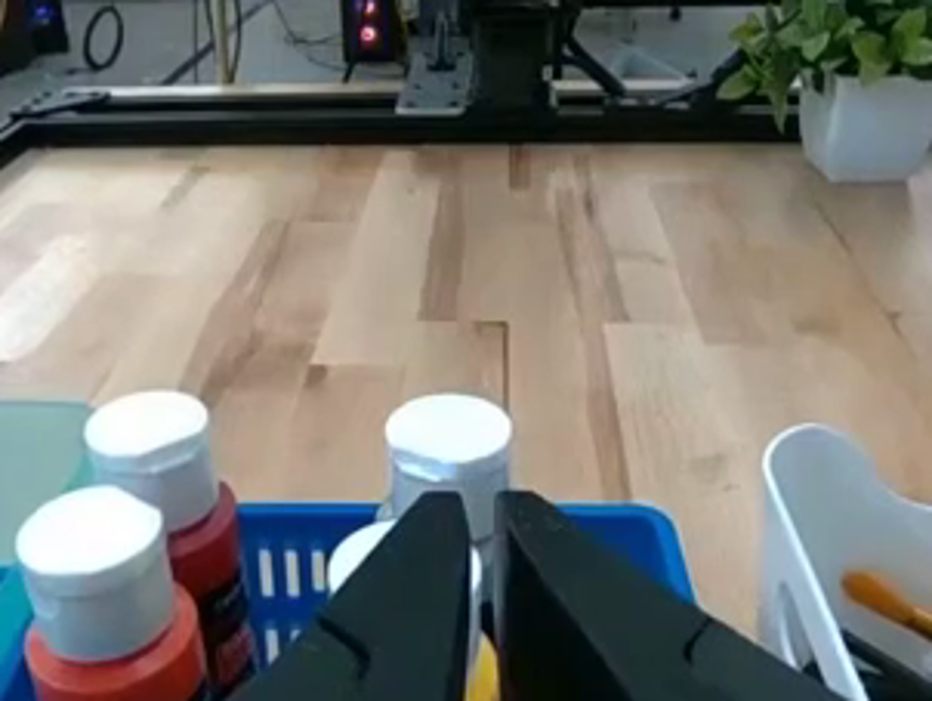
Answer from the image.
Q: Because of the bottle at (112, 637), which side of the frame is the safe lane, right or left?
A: right
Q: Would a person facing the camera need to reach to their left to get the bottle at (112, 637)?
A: no
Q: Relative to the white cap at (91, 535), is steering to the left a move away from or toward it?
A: toward
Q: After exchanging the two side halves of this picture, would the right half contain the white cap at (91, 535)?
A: yes
